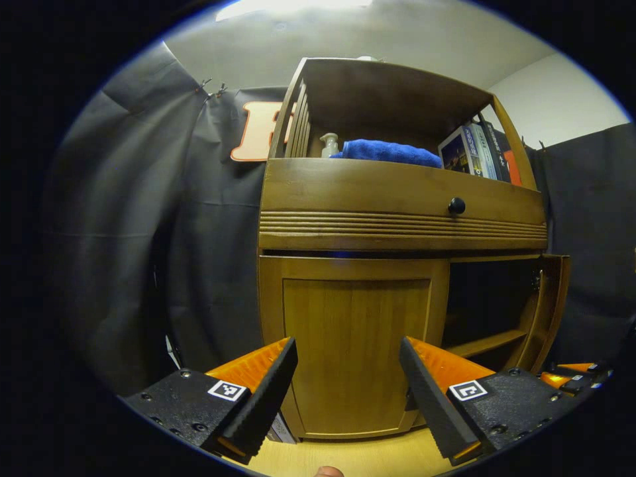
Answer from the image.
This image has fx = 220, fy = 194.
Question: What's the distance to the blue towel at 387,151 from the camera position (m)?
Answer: 0.308 m

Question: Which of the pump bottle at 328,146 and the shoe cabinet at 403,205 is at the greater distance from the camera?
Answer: The pump bottle

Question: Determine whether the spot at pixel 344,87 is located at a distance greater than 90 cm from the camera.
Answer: No

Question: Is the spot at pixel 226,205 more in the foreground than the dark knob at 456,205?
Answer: No

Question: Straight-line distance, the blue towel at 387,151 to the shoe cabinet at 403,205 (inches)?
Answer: 4.7 in

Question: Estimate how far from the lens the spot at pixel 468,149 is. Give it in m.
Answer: 0.418 m

